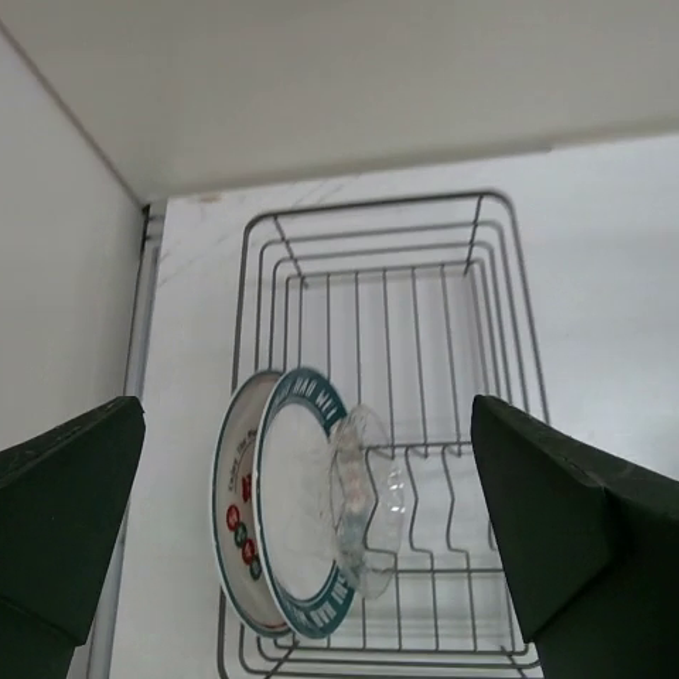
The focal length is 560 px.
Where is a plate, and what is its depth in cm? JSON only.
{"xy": [239, 565], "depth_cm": 36.1}
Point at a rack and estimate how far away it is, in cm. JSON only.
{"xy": [399, 296], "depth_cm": 59.7}
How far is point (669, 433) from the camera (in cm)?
49.8
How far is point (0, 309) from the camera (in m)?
0.472
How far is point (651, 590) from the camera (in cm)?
6.8
